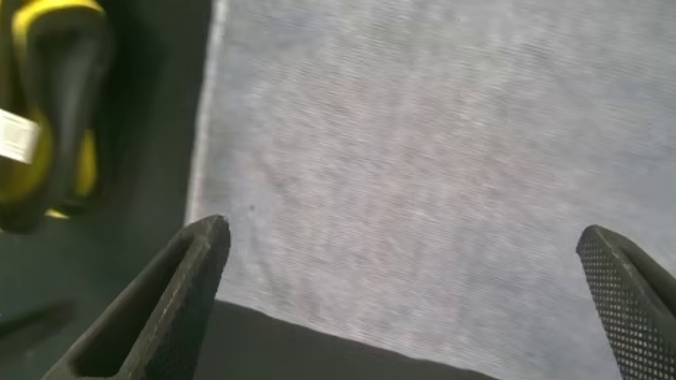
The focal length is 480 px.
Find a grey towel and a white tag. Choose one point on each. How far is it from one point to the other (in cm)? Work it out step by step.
Grey towel: pixel (440, 125), depth ~ 25.2 cm
White tag: pixel (6, 137), depth ~ 26.1 cm
Difference in the image plane ~ 23.8 cm
Depth difference = 26.1 - 25.2 = 0.9 cm
Straight-line distance = sqrt(difference in the image plane**2 + depth difference**2) = sqrt(23.8**2 + 0.9**2) = 23.8 cm
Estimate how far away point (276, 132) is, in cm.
27.4
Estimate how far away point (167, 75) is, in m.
0.292
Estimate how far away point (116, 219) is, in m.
0.322
